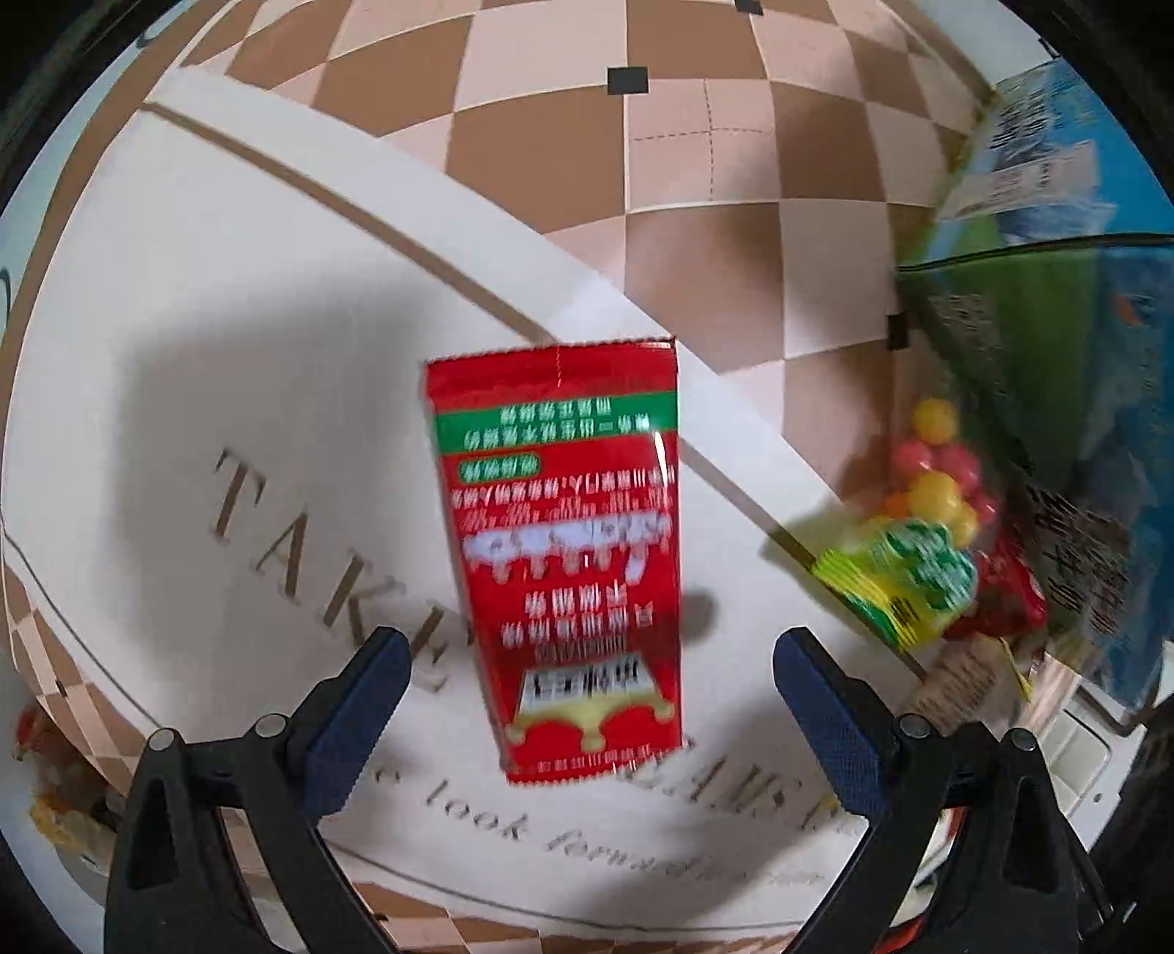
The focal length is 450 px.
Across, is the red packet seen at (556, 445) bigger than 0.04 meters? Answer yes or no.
yes
